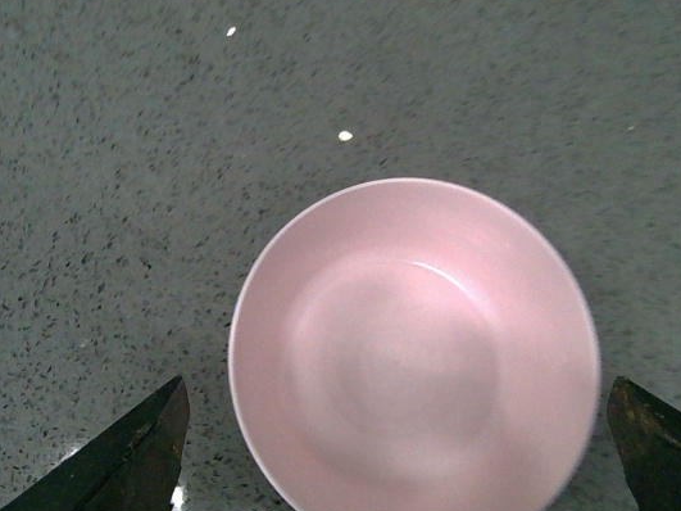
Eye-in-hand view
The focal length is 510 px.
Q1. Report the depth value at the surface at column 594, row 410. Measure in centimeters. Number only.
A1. 16.4

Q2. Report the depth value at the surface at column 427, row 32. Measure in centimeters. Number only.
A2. 25.1

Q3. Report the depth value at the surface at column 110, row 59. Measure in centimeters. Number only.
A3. 22.9

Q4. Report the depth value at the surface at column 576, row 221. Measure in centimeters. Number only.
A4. 22.8

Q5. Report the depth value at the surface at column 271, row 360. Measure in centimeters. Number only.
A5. 18.3

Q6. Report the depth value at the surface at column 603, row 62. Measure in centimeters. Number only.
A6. 25.6

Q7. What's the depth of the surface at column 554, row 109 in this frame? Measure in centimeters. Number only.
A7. 24.4

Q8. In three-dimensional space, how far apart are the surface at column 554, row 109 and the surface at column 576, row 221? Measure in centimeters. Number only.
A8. 5.7

